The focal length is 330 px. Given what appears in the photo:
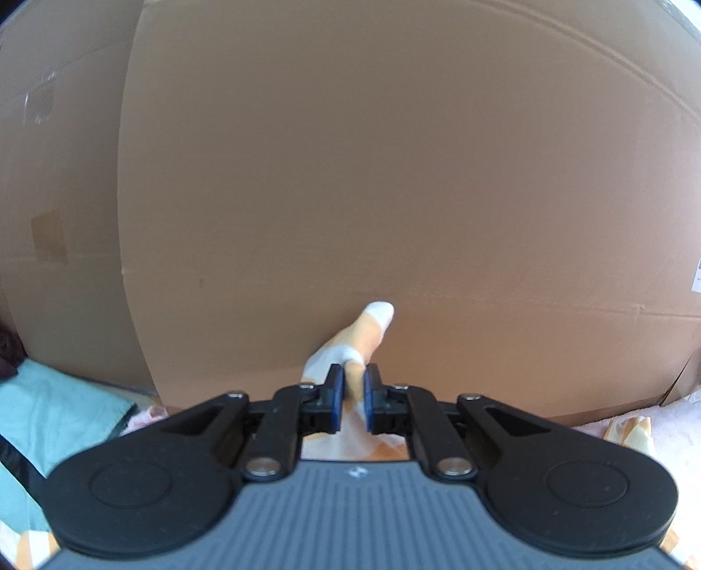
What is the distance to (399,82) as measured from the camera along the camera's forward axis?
6.48 inches

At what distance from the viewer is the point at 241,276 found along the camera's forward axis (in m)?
0.213

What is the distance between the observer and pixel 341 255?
0.209m

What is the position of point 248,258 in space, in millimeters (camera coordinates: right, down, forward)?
(-74, -22, 209)

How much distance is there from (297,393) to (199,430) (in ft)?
0.107

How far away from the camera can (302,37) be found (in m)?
0.150

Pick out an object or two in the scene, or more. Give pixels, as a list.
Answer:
- teal cloth [52,403]

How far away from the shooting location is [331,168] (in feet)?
0.610

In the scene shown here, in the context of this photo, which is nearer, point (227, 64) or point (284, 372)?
point (227, 64)

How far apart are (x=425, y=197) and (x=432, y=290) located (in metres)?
0.064

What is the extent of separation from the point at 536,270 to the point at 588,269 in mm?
53

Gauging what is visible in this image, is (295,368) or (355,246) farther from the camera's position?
(295,368)

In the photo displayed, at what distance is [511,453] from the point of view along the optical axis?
6.2cm

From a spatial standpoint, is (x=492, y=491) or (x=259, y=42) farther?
(x=259, y=42)

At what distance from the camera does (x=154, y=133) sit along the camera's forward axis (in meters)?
0.169

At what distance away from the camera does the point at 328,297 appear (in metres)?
0.222

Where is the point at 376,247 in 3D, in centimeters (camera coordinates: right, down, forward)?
(1.0, -2.9, 20.7)

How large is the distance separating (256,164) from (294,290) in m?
0.087
